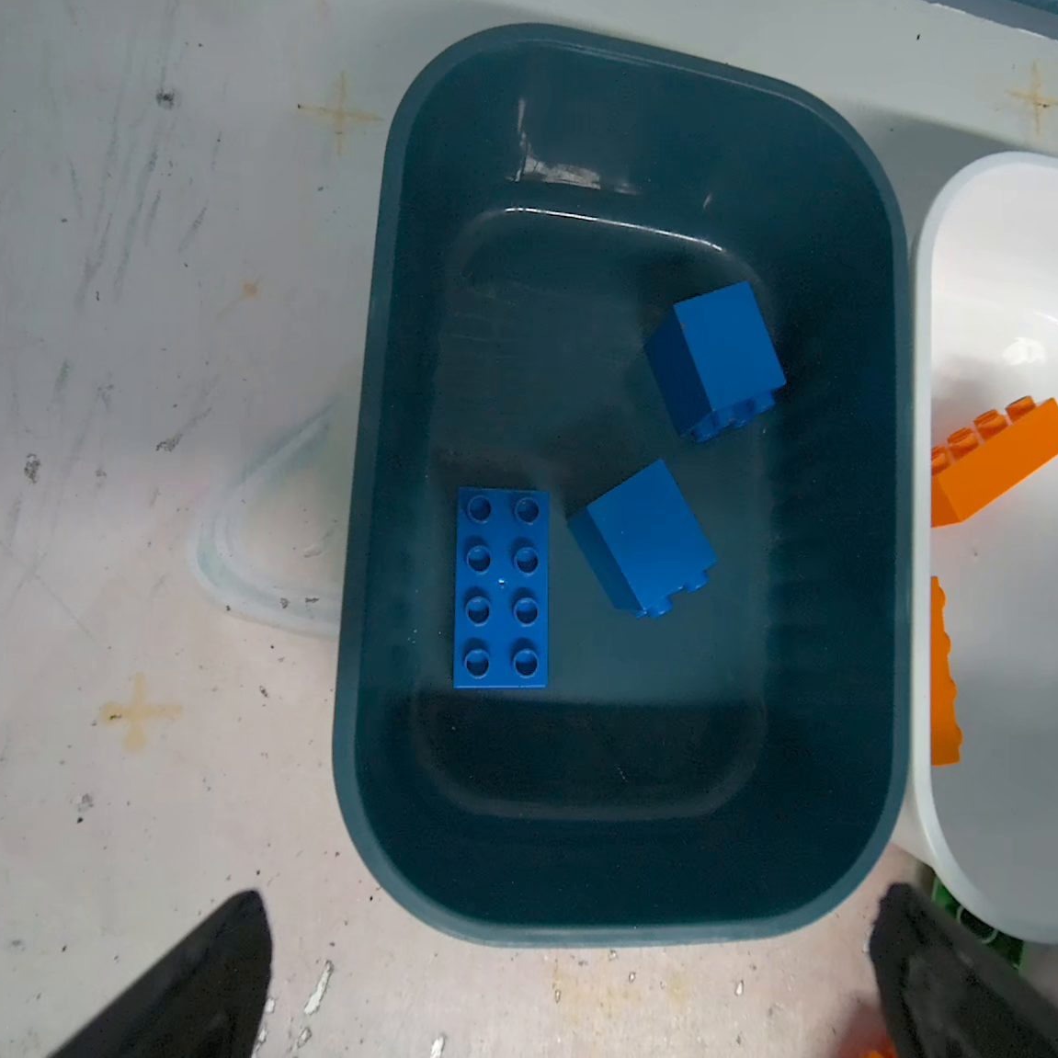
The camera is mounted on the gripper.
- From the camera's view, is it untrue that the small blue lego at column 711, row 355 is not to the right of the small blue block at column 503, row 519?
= yes
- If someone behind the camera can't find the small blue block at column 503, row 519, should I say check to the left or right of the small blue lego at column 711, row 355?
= left
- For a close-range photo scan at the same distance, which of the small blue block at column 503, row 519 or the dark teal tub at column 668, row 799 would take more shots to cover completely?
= the dark teal tub
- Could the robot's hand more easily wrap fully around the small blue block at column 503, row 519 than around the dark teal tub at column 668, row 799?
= yes
